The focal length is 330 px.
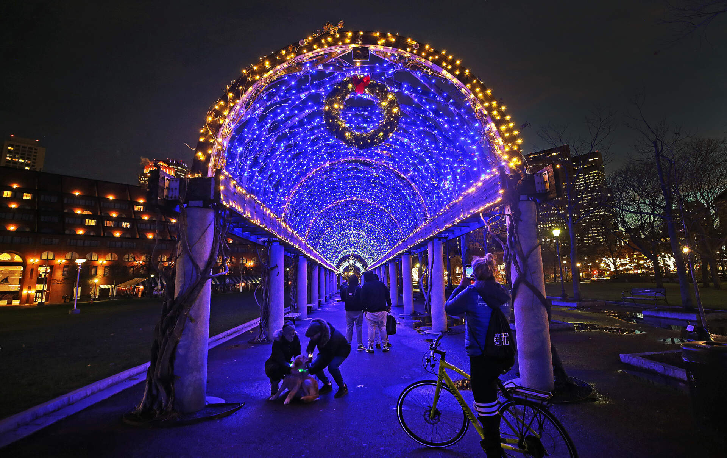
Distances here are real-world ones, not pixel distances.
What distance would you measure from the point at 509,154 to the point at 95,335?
17.4m

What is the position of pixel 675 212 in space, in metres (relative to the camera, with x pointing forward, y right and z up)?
(23.05, 21.49, 1.15)

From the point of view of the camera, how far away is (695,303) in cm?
1934

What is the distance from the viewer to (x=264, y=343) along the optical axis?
10859 mm

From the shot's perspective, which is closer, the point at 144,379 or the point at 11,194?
the point at 144,379

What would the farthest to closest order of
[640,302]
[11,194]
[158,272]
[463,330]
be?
[11,194] → [640,302] → [463,330] → [158,272]

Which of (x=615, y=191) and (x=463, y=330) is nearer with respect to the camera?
(x=463, y=330)

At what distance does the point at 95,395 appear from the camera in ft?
19.8

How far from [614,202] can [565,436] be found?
81.1ft

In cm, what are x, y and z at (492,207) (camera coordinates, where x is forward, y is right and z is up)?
(733, 281, 47)

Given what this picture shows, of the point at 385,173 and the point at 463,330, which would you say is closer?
the point at 463,330

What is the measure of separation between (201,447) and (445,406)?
3.20 meters

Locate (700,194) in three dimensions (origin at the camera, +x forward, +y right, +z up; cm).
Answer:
(2094, 2108, 215)

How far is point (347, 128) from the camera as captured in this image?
861 centimetres

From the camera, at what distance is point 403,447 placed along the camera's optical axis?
3.88 metres

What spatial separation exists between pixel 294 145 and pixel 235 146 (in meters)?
3.37

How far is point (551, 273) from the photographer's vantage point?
74.4m

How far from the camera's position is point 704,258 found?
29578mm

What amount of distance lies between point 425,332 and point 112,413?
930 centimetres

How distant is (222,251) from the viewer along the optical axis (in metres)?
6.20

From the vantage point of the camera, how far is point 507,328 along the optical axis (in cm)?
345

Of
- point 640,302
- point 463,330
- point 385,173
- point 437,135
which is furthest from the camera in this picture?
point 640,302

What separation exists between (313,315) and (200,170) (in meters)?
15.7
